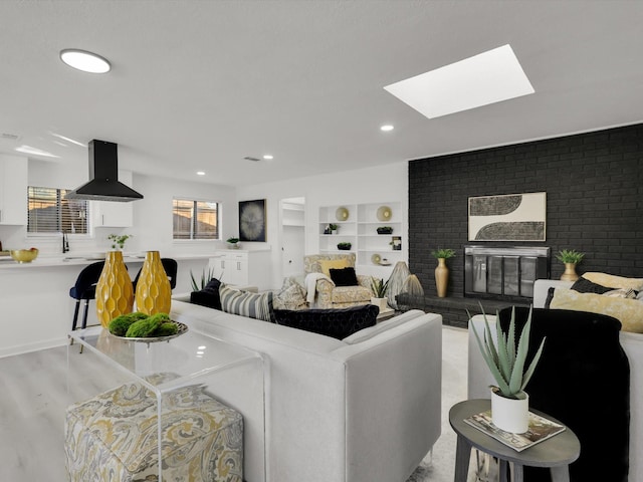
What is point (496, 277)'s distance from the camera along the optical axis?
446 centimetres

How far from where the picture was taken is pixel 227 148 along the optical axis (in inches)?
174

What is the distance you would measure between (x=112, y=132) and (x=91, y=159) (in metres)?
0.61

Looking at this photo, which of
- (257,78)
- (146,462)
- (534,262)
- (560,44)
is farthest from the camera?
(534,262)

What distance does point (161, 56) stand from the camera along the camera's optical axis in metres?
2.14

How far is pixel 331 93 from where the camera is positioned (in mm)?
2719

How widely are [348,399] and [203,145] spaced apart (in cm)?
386

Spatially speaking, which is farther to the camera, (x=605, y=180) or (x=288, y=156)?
(x=288, y=156)

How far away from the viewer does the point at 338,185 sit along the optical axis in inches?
243

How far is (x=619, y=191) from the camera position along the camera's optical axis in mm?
3656

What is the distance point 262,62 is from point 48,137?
10.2ft

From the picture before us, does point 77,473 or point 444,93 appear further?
point 444,93

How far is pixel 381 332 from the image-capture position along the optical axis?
4.97 ft

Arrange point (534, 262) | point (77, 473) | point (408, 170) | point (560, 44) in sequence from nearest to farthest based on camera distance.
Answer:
point (77, 473)
point (560, 44)
point (534, 262)
point (408, 170)

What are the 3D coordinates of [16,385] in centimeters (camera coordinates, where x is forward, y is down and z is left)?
(279, 117, 247)

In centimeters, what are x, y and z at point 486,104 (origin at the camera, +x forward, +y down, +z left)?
(302, -119, -145)

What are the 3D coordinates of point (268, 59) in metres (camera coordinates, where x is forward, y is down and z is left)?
(2.20, -1.16, 0.34)

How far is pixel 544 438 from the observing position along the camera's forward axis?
1.08 meters

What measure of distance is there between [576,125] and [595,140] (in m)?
0.42

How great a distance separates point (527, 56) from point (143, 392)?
290 cm

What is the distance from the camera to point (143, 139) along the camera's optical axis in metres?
3.95

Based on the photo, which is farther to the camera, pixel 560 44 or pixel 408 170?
pixel 408 170

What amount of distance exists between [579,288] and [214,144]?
13.0 ft
